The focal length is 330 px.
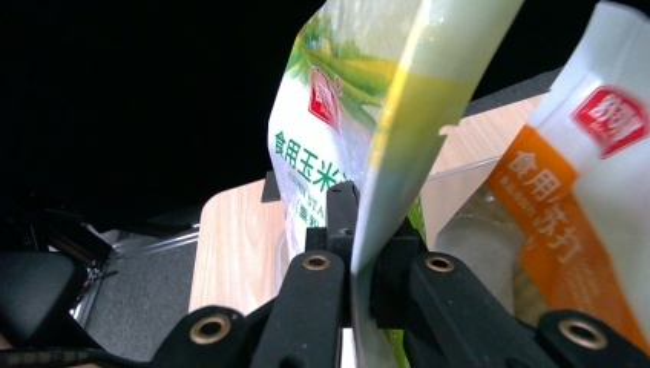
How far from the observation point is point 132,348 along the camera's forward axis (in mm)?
1003

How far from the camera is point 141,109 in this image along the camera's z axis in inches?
32.67

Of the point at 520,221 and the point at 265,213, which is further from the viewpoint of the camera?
the point at 265,213

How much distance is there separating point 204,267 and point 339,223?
0.280 m

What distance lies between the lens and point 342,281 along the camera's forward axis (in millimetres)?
66

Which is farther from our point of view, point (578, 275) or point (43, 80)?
point (43, 80)

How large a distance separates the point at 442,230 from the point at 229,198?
0.810 feet

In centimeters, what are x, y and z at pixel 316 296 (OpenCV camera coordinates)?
(-0.1, 2.1, 6.1)

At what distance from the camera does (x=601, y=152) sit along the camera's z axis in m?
0.133

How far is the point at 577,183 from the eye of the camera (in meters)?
0.140

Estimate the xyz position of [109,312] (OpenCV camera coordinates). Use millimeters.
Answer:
(-728, 434, 1119)

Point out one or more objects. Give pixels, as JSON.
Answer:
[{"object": "orange-labelled packet", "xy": [583, 190]}]

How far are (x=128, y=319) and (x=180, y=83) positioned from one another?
79.6 cm

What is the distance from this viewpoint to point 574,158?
0.481ft

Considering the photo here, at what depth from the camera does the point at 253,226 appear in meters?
0.343

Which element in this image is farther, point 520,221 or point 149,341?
point 149,341

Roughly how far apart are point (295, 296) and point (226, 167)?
38.79 inches

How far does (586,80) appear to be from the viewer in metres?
0.143
